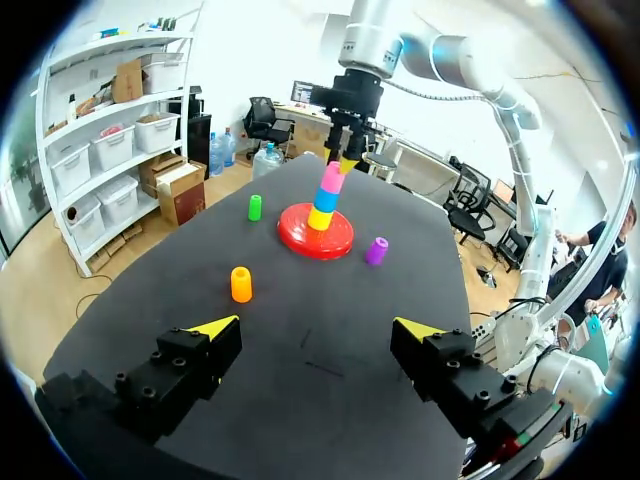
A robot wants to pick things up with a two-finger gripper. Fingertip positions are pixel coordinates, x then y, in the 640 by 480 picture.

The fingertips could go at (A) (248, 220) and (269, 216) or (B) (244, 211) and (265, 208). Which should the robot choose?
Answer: B

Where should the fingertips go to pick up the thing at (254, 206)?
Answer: [[242, 211], [267, 208]]

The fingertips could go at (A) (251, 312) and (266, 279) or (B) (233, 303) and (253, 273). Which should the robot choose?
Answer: B

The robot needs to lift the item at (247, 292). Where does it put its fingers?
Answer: [[225, 288], [257, 286]]

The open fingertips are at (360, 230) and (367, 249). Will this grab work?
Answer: No

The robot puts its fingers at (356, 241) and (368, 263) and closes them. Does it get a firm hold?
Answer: No

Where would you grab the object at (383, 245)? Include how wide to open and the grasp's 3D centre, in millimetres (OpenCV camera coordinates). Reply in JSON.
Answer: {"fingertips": [[365, 246], [387, 259]], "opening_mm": 53, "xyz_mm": [110, 20, 443]}

